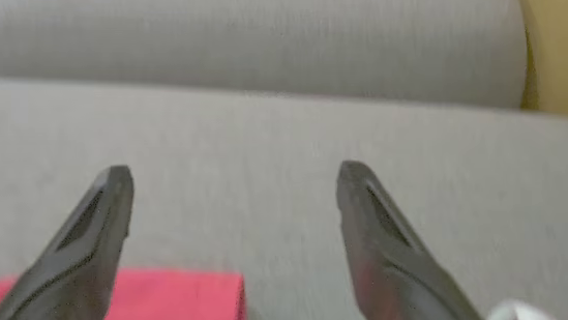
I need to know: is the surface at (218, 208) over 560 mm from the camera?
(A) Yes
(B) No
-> B
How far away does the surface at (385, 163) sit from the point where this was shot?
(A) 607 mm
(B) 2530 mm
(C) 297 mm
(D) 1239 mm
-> C
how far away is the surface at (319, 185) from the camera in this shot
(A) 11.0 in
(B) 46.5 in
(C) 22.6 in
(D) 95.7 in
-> A
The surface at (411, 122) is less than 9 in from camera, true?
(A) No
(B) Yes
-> A
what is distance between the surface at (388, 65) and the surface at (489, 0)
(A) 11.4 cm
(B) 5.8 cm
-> A
